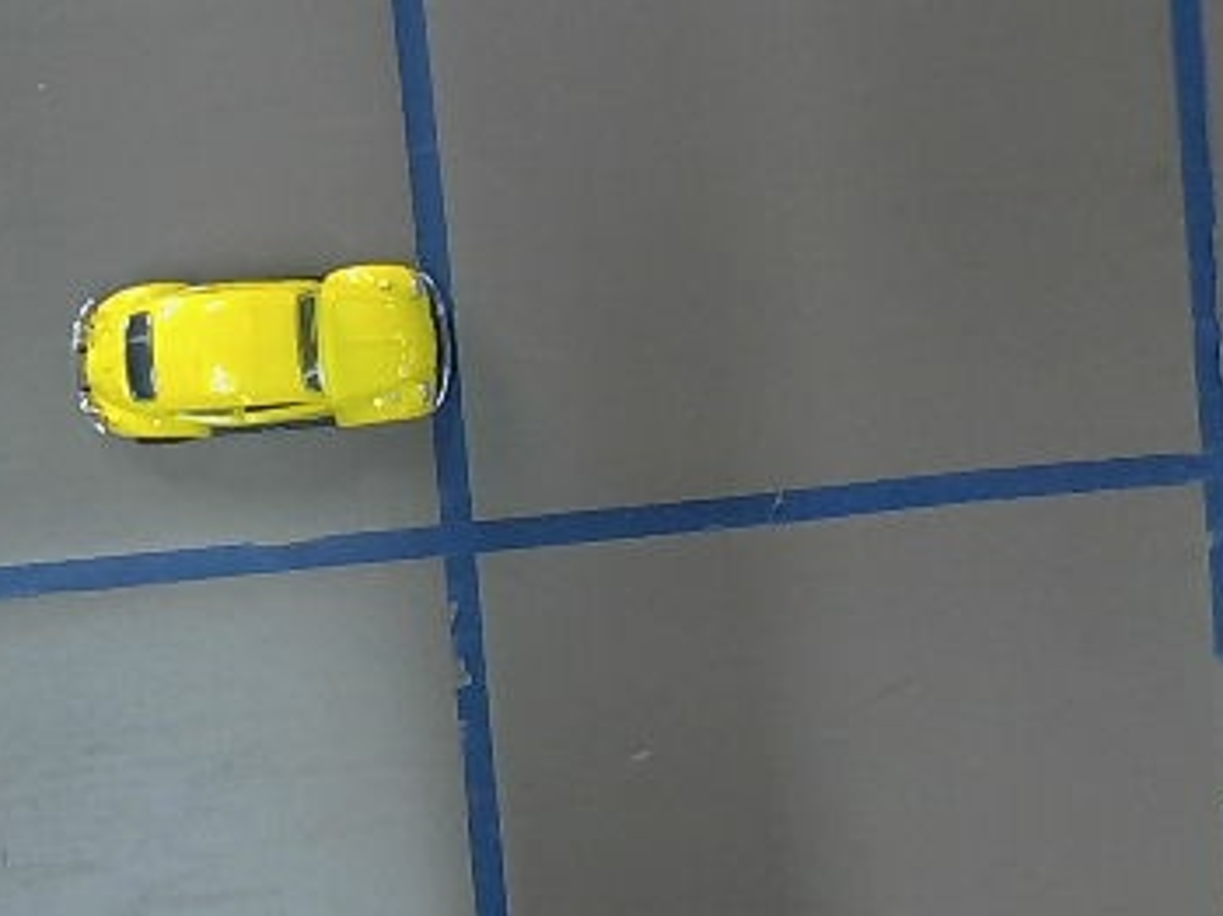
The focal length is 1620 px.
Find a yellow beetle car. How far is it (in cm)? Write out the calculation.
Location: (179, 358)
Edge pixels: (80, 368), (445, 337)
Size in pixels = sqrt((445 - 80)**2 + (368 - 337)**2) = 366 px
Physical size ~ 10.8 cm
Depth = focal length * physical size / size in pixels = 1620 * 10.8 / 366 = 47.8 cm
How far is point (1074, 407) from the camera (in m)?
0.510
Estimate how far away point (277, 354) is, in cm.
46.1
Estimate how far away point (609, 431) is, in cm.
50.7
